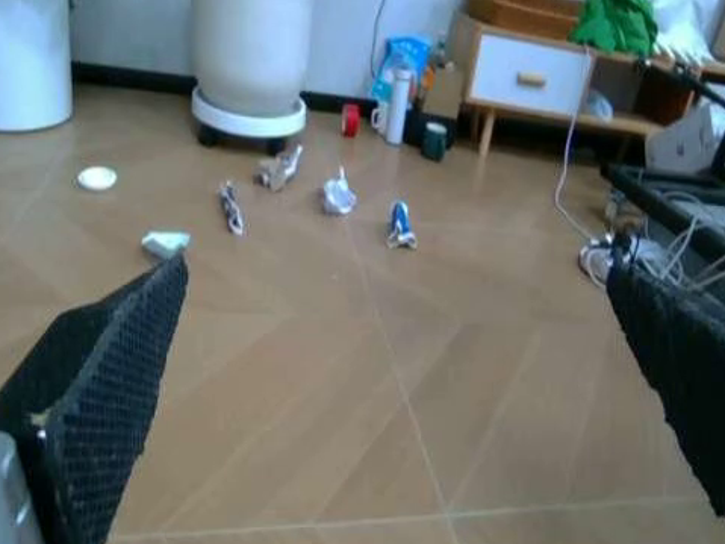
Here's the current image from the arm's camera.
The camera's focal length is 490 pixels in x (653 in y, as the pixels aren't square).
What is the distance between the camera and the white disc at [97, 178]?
Roughly 128.0 cm.
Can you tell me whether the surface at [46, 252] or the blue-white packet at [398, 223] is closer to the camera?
The surface at [46, 252], I think.
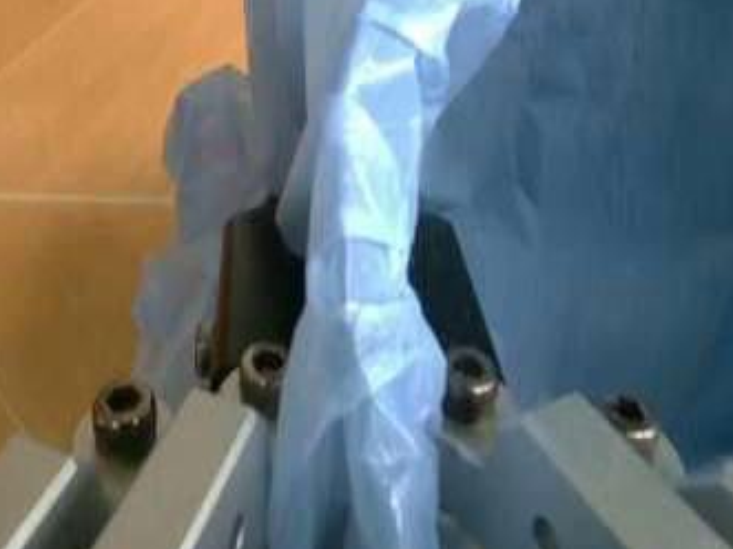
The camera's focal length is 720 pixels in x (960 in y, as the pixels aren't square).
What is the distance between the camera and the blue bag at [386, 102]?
Roughly 9.4 cm.
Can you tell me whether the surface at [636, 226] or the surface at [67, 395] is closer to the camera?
The surface at [636, 226], I think.
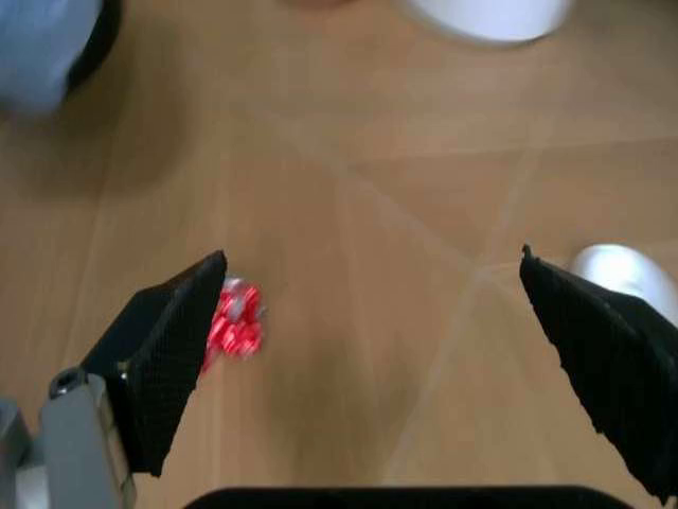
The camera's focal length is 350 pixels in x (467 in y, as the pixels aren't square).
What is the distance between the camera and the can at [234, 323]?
Roughly 29.9 cm.
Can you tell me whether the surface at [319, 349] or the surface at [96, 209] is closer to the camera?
The surface at [319, 349], I think.
